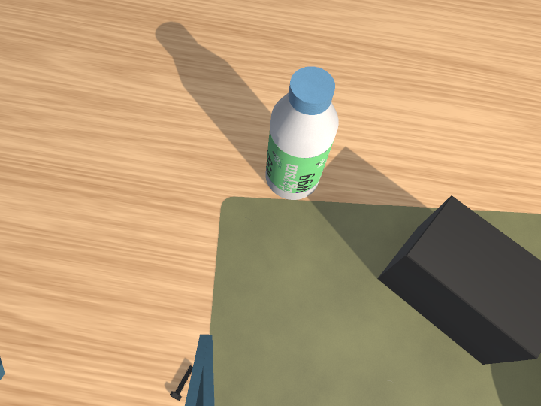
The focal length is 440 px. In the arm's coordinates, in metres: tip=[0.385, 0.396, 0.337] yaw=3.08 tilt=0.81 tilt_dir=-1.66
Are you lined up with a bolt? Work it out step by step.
Bolt: pixel (182, 384)
Going straight down, the gripper lands at: (197, 378)
Error right in the picture ≈ -0.011 m
Error up in the picture ≈ -0.005 m
Picture right, in the arm's axes = (cos(yaw), sin(yaw)) = (cos(3.08), sin(3.08)) = (-0.998, 0.062)
Picture up, in the arm's axes = (-sin(yaw), cos(yaw)) = (-0.062, -0.998)
Move = error right · picture right + error up · picture up = -0.011 · (-0.998, 0.062) + (-0.005) · (-0.062, -0.998) = (0.011, 0.004) m
Goal = tip + move = (0.385, 0.396) + (0.011, 0.004) = (0.396, 0.400) m
Length of the move = √(0.011² + 0.004²) = 0.012 m
Lined up (within 0.02 m)? 0.012 < 0.02, so yes
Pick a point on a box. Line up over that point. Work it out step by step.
Box: pixel (471, 284)
Going straight down, the gripper lands at: (197, 378)
Error right in the picture ≈ 0.191 m
Error up in the picture ≈ 0.061 m
Picture right, in the arm's axes = (cos(yaw), sin(yaw)) = (cos(3.08), sin(3.08)) = (-0.998, 0.062)
Picture up, in the arm's axes = (-sin(yaw), cos(yaw)) = (-0.062, -0.998)
Move = error right · picture right + error up · picture up = 0.191 · (-0.998, 0.062) + 0.061 · (-0.062, -0.998) = (-0.194, -0.049) m
Goal = tip + move = (0.385, 0.396) + (-0.194, -0.049) = (0.191, 0.347) m
Length of the move = √((-0.194)² + (-0.049)²) = 0.200 m
Lined up to begin with (within 0.02 m)? 0.200 ≥ 0.02, so no
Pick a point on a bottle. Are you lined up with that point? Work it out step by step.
Bottle: pixel (301, 134)
Going straight down, the gripper lands at: (197, 378)
Error right in the picture ≈ 0.070 m
Error up in the picture ≈ 0.158 m
Picture right, in the arm's axes = (cos(yaw), sin(yaw)) = (cos(3.08), sin(3.08)) = (-0.998, 0.062)
Picture up, in the arm's axes = (-sin(yaw), cos(yaw)) = (-0.062, -0.998)
Move = error right · picture right + error up · picture up = 0.070 · (-0.998, 0.062) + 0.158 · (-0.062, -0.998) = (-0.080, -0.153) m
Goal = tip + move = (0.385, 0.396) + (-0.080, -0.153) = (0.305, 0.243) m
Length of the move = √((-0.080)² + (-0.153)²) = 0.173 m
Lined up (within 0.02 m)? 0.173 ≥ 0.02, so no
